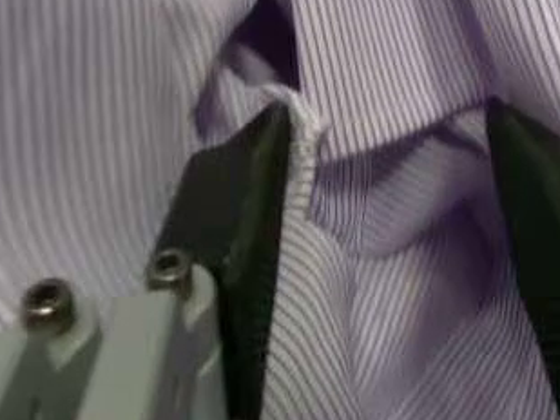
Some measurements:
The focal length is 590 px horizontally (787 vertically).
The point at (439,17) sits 14.2 cm from the camera.
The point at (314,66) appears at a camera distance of 14.1 cm.
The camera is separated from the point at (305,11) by 14.1 cm.
